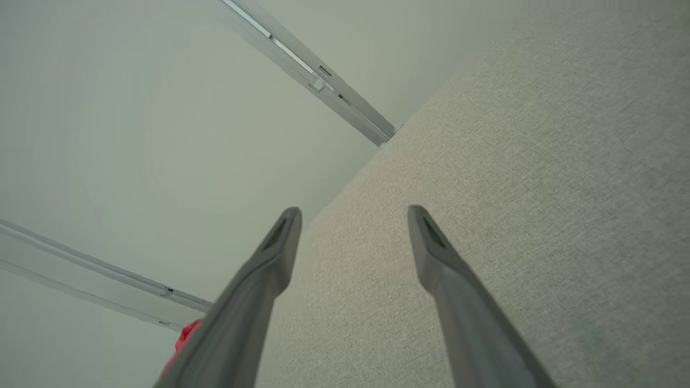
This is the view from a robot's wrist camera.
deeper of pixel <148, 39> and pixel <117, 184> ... Pixel <117, 184>
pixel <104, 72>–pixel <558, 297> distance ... 944mm
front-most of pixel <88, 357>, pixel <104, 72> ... Pixel <104, 72>
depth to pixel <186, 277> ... 1041mm
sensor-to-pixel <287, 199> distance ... 867mm
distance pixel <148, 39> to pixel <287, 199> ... 540mm
